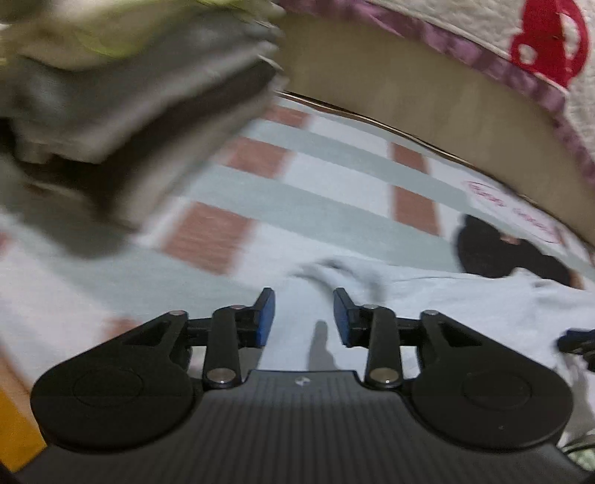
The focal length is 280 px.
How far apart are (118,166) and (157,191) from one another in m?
0.05

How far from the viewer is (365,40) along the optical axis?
0.38 m

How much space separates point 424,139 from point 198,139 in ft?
1.40

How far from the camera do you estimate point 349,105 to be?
19.05 inches

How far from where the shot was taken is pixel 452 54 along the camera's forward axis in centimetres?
34.7

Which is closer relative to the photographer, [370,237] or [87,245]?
[87,245]

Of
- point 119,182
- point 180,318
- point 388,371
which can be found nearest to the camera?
point 388,371

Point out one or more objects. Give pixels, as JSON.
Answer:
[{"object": "red motif", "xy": [549, 45]}]

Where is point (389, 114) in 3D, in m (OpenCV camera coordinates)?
(0.166, -0.231, 0.476)

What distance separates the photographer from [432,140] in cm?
48.6

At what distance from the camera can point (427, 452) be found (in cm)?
3.6

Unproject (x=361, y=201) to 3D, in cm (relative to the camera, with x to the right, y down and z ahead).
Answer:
(7.0, -4.1, 32.4)

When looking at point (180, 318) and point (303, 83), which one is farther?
point (303, 83)

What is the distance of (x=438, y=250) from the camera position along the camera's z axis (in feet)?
0.99

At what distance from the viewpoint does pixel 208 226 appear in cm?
25.3

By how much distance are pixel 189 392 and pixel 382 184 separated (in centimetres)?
34.7

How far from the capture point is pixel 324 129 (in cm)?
41.4

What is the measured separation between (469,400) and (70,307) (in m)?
0.27
